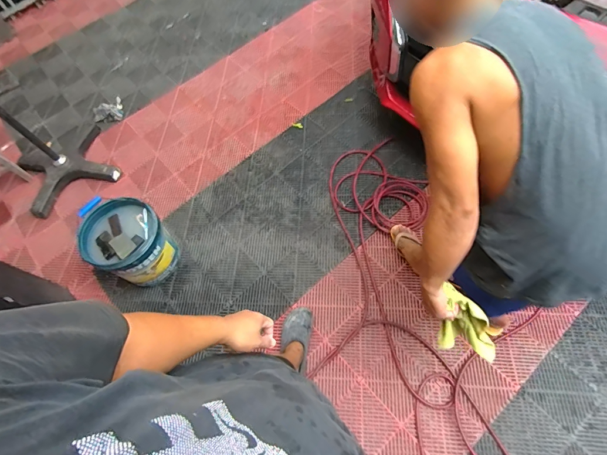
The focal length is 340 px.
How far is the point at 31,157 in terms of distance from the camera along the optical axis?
7.173 feet

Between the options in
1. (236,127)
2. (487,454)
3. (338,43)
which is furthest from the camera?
(338,43)

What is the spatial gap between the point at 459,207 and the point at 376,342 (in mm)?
865

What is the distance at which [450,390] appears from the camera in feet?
4.073

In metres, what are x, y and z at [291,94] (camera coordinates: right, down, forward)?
(-0.078, -0.831, 2.127)

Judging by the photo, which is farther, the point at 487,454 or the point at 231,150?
the point at 231,150

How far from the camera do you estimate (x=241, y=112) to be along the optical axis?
2.097m

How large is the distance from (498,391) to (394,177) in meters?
1.005

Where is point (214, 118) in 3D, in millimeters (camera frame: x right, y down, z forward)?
(-540, -663, 2069)

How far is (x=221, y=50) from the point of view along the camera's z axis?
2.429m

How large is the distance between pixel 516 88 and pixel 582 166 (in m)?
0.188

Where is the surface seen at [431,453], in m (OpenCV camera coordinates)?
(0.439, 0.778, 1.169)

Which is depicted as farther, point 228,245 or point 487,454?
point 228,245

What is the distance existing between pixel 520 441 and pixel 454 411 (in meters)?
0.222

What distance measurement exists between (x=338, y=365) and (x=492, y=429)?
0.567 meters

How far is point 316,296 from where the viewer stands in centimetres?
147.8

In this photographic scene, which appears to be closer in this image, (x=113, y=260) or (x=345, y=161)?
(x=113, y=260)

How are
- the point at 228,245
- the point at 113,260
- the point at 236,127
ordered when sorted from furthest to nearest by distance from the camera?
1. the point at 236,127
2. the point at 228,245
3. the point at 113,260

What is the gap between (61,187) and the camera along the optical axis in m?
1.945

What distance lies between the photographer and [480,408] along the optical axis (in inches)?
47.59

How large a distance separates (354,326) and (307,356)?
22.5 cm

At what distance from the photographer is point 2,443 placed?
167mm

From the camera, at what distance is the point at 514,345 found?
51.00 inches
